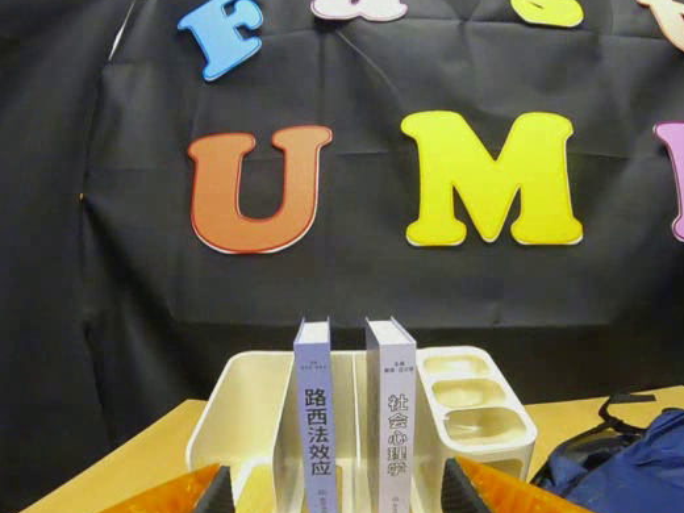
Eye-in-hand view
[request] Range to the spot at pixel <94, 188>? Report lengths in inches. Number only.
[reply] 31.5
[request] Give me the depth of the spot at pixel <382, 67>. Report lengths in inches. Number only.
[reply] 31.2
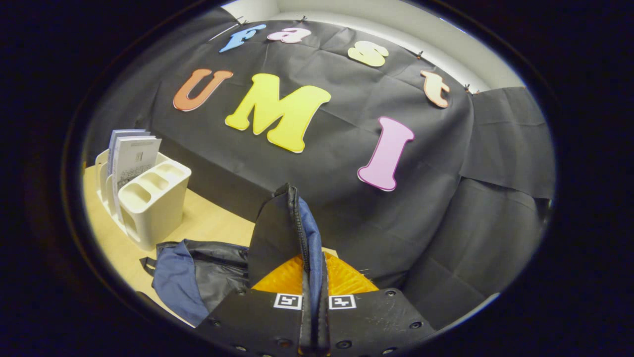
[request] Range to the spot at pixel <352, 197>? Report lengths in inches. Number only.
[reply] 24.4
[request] Give me the depth of the spot at pixel <447, 193>. Report lengths in inches. Number only.
[reply] 23.2
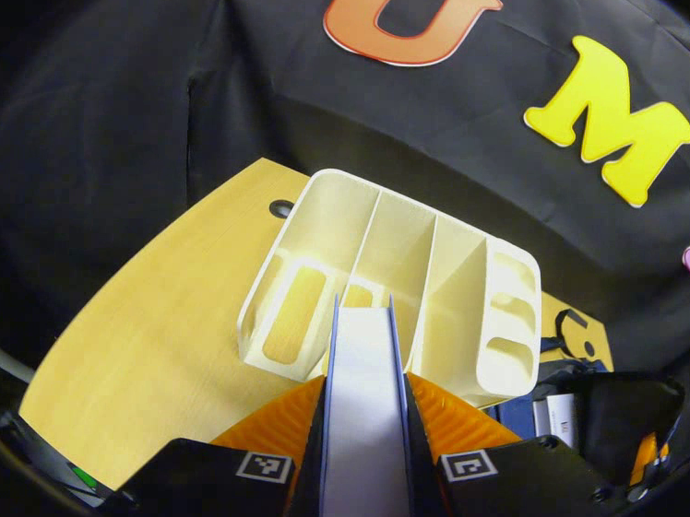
[request] Range to the white bookshelf at <410, 264>? Report lengths in inches. Number only.
[reply] 16.7
[request] Give me the depth of the thin book at <364, 450>. Report lengths in inches. Number only.
[reply] 3.6
